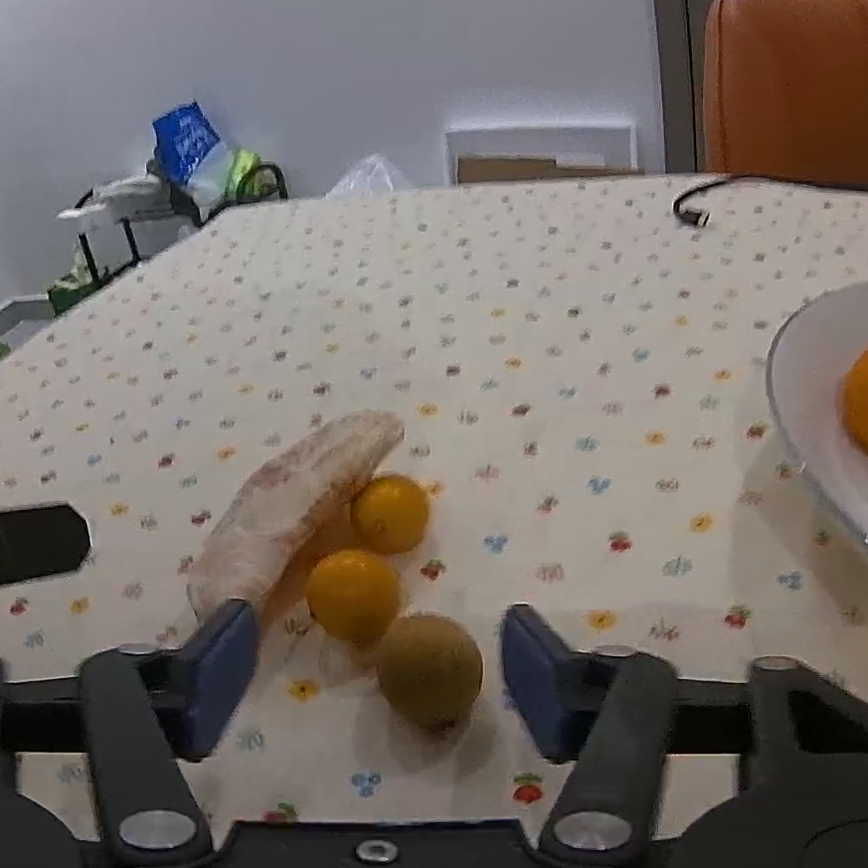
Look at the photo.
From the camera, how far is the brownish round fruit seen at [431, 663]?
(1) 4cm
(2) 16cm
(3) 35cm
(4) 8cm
2
